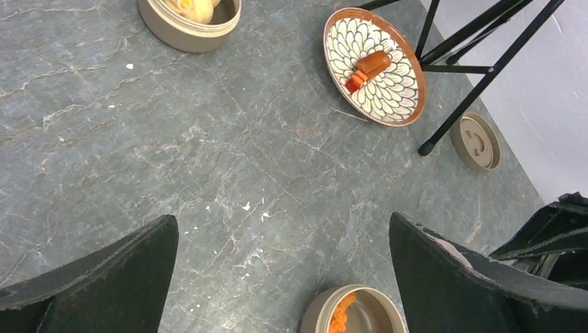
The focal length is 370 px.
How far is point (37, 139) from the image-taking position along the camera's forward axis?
0.334 metres

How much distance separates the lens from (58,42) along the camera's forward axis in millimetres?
373

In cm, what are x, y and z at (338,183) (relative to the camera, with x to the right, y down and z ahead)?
(6.1, 2.4, 50.1)

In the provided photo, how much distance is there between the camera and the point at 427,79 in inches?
27.49

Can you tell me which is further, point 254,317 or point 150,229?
point 254,317

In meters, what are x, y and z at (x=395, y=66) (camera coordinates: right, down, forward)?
(0.173, -0.170, 0.631)

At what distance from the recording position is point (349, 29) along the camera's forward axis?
59.7cm

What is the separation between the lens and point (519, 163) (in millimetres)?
774

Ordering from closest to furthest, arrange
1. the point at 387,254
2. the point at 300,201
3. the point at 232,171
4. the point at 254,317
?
the point at 254,317 < the point at 232,171 < the point at 300,201 < the point at 387,254

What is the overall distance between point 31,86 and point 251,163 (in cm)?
23.4

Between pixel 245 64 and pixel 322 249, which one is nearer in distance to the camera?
pixel 322 249

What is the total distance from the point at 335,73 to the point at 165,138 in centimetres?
27.7

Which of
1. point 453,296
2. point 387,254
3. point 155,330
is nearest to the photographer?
point 453,296

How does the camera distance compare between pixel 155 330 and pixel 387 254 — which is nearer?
pixel 155 330

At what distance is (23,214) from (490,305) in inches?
14.19

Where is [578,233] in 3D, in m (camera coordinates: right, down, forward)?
(0.246, 0.058, 0.317)

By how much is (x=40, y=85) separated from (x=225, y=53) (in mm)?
212

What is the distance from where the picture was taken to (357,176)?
52.3 cm

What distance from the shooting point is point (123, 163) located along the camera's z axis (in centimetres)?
36.6

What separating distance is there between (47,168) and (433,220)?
0.513 m

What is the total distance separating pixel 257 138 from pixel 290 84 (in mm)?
106

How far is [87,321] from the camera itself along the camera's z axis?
0.079m

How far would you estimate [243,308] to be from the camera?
1.240ft
